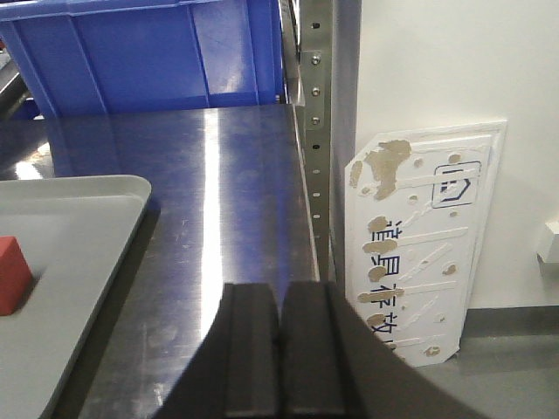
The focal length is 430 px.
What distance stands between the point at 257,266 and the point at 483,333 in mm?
1046

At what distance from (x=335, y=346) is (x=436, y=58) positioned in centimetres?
76.5

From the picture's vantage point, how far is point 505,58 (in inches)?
29.79

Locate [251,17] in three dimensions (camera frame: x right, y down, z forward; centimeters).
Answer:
(-3.3, -20.9, 51.5)

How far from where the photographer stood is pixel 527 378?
1.056m

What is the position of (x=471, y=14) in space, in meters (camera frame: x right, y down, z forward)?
(0.316, -0.296, 0.719)

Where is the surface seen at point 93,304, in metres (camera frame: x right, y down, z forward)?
(-0.110, 0.065, 0.259)

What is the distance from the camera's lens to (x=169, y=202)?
0.378 metres

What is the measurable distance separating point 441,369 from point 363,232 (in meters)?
0.480

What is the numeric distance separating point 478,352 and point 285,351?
4.022 feet

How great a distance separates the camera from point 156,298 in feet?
0.926

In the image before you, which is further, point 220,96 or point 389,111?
point 389,111

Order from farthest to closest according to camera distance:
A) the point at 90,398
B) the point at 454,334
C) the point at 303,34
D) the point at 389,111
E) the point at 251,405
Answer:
the point at 454,334 → the point at 389,111 → the point at 303,34 → the point at 90,398 → the point at 251,405

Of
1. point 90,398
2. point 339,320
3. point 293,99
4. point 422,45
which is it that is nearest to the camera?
point 339,320

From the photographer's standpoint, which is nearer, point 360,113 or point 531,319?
point 360,113

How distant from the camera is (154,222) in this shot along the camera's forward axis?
0.353m

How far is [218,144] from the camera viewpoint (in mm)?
471

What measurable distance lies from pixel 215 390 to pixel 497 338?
1.272m

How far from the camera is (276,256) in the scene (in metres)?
0.307

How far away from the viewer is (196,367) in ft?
0.264

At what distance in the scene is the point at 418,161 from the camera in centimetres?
83.2

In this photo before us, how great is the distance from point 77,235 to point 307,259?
18.0cm

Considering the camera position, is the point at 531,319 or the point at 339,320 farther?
the point at 531,319
